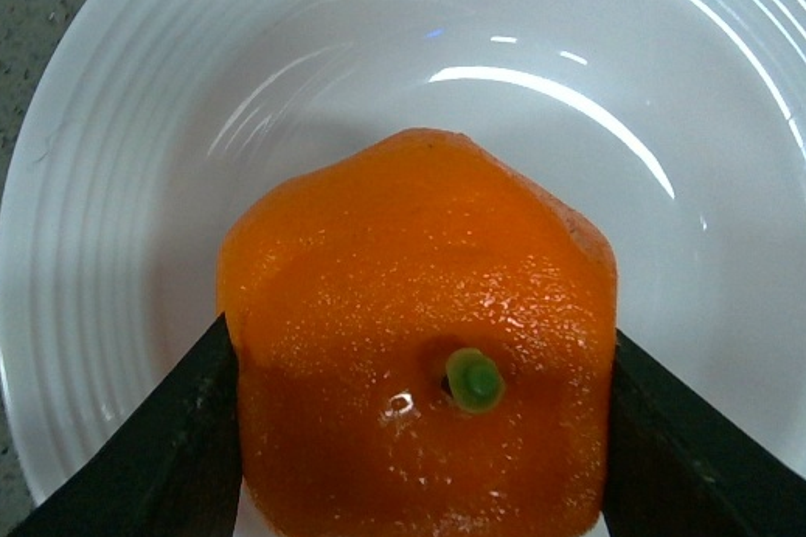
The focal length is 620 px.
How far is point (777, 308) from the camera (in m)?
0.158
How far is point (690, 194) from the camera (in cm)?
16.7
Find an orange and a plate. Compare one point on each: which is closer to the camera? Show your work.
Orange: pixel (399, 256), depth ≈ 8.4 cm
Plate: pixel (595, 8), depth ≈ 16.0 cm
Compare the depths: 8.4 < 16.0
Answer: orange
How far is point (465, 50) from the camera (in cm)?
16.6
